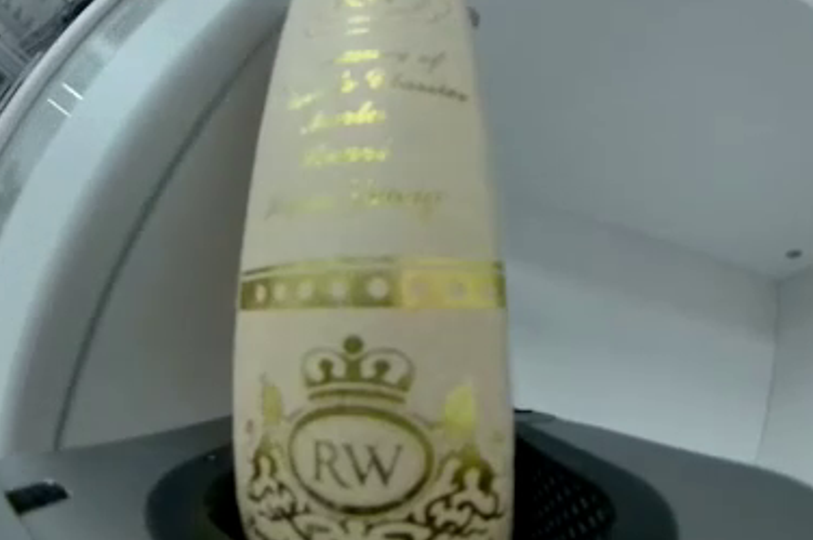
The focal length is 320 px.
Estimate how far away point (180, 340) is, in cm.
8.9
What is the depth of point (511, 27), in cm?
16.3
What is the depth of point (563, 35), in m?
0.15
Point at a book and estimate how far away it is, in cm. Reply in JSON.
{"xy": [370, 342], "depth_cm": 5.5}
